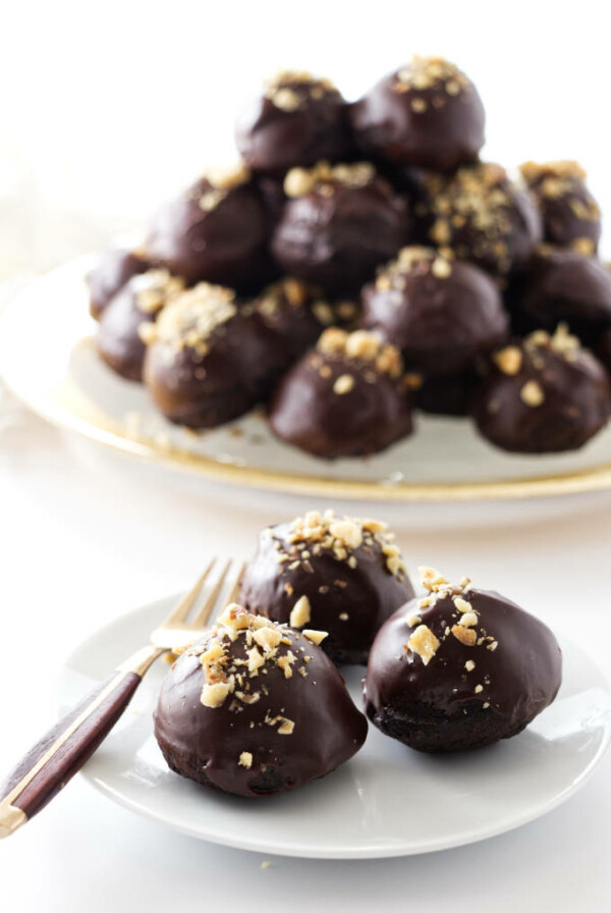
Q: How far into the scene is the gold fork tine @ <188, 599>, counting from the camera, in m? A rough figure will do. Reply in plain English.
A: The gold fork tine @ <188, 599> is at a depth of 0.41 metres.
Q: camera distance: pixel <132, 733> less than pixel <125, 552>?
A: Yes.
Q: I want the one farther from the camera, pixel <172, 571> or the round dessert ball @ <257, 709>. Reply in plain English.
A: Measured from the camera, the farther of pixel <172, 571> and the round dessert ball @ <257, 709> is pixel <172, 571>.
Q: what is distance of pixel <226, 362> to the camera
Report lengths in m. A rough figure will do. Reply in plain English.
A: Measured from the camera, pixel <226, 362> is 0.54 metres away.
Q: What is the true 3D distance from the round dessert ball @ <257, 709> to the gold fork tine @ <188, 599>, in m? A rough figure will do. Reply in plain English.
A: distance from the round dessert ball @ <257, 709> to the gold fork tine @ <188, 599> is roughly 0.07 metres
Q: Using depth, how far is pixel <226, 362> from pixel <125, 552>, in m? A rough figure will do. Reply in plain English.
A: distance from pixel <226, 362> to pixel <125, 552> is roughly 0.07 metres
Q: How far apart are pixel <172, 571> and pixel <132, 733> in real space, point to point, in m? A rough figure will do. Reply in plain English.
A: Pixel <172, 571> and pixel <132, 733> are 0.12 metres apart.
